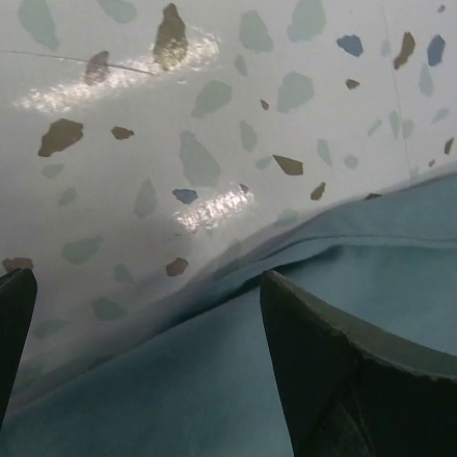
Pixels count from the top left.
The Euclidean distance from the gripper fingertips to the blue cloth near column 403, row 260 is fourteen centimetres.
